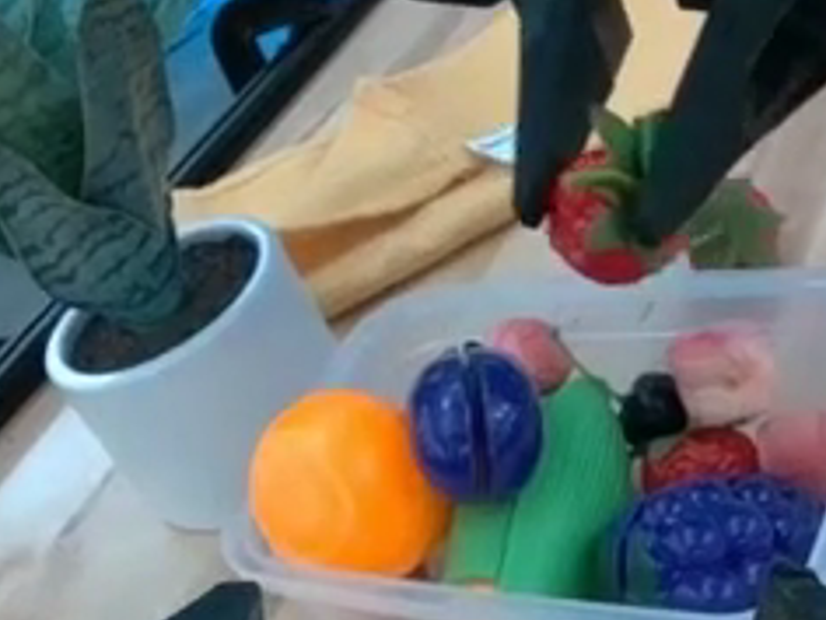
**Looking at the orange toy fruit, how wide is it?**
Probably around 54 mm.

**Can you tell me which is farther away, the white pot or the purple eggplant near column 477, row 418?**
The white pot is farther.

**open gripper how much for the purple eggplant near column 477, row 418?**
I'd estimate 32 mm.

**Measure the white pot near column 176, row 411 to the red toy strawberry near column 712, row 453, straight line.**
Best guess: 178 mm.

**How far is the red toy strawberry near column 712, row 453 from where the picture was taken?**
299 mm.

